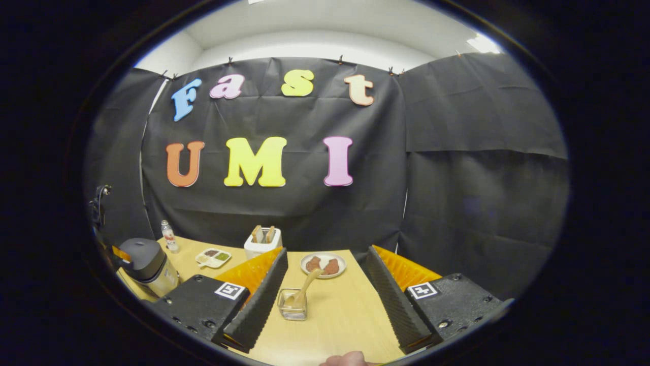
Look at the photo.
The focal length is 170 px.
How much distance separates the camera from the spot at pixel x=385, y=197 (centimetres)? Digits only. 102.1
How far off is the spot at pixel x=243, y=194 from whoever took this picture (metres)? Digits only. 0.857
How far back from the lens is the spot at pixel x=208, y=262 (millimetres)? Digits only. 534
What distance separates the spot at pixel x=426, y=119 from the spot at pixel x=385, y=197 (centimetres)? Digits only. 66.6
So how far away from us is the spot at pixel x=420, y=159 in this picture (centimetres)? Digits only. 91.7
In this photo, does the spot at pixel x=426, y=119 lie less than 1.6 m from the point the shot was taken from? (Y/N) Y
